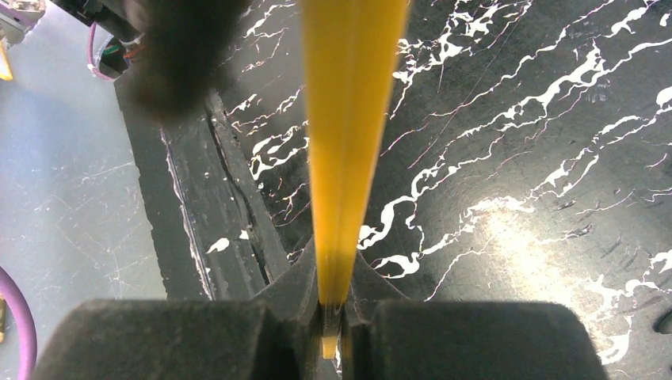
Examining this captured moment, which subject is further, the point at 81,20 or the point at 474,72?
the point at 81,20

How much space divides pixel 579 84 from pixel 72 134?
0.661 metres

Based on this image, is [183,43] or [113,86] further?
[113,86]

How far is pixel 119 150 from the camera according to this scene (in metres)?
0.476

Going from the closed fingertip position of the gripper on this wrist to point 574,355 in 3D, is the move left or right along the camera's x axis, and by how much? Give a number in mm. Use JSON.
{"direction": "right", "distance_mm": 23}

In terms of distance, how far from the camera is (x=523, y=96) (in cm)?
29.6

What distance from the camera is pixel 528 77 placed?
0.980 ft

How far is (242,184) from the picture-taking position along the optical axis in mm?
384

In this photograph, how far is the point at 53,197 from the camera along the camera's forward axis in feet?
1.660

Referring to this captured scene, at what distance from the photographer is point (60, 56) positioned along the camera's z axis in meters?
0.604

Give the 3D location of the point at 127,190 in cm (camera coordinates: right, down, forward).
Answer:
(-27.4, -0.4, 44.9)

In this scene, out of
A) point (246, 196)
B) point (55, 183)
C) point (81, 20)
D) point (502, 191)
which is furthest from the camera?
point (55, 183)

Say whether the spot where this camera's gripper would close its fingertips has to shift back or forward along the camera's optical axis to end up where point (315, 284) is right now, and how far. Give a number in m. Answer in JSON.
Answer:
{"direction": "back", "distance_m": 0.057}

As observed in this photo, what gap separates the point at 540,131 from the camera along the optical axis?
0.931 ft

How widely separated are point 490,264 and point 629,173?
121mm

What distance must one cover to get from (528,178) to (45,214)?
2.066ft

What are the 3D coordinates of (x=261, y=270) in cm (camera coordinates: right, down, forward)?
(-7.7, 7.8, 35.0)

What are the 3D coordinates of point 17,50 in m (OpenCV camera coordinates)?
(-0.627, -0.282, 0.669)

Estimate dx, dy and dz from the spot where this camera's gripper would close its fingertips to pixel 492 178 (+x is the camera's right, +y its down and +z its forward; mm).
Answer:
(133, -32, 139)

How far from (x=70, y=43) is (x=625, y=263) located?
830 millimetres

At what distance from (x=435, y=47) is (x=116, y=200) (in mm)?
434

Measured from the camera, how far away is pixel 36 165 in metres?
0.544

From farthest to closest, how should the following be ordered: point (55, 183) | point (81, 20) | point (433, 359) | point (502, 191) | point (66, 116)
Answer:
point (66, 116) > point (55, 183) > point (81, 20) > point (502, 191) > point (433, 359)

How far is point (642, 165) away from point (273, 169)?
32.0 cm

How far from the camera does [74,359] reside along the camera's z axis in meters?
0.030

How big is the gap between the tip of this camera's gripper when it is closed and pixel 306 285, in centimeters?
6.0

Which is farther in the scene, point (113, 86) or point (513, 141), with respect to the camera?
point (113, 86)
